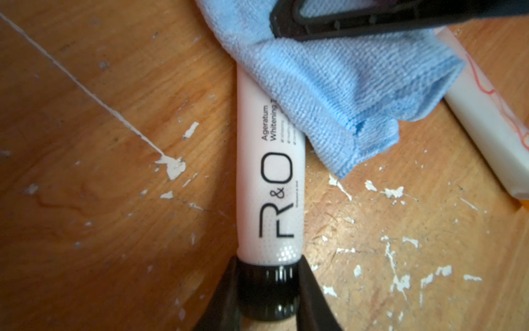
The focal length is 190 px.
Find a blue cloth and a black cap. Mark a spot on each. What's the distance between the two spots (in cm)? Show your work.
Blue cloth: pixel (344, 85), depth ≈ 9.2 cm
Black cap: pixel (269, 285), depth ≈ 7.5 cm
Gap in the image plane ≈ 9.1 cm
Depth gap = 9.2 − 7.5 = 1.7 cm
Total distance = √(gap in the image plane² + depth gap²) = √(9.1² + 1.7²) = 9.3 cm
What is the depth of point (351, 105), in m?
0.094
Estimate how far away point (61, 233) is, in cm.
8.1
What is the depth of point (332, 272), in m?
0.111
